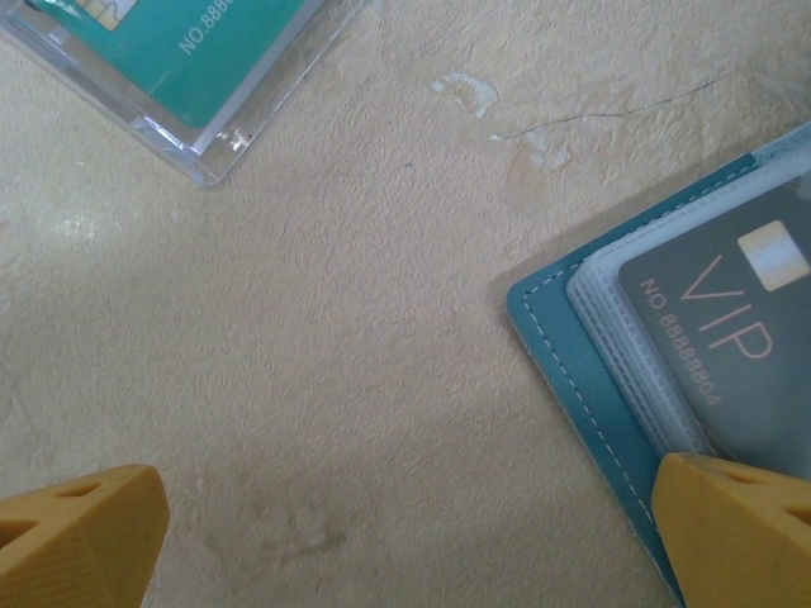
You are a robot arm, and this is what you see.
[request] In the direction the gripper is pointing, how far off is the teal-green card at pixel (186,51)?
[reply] 4.8 centimetres
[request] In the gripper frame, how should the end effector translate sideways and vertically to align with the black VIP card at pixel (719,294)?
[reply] right by 5.9 centimetres, then up by 3.2 centimetres
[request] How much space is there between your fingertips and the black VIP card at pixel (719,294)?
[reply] 6.9 centimetres
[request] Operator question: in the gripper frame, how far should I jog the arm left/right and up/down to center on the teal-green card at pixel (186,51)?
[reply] left by 4.7 centimetres, then up by 7.4 centimetres
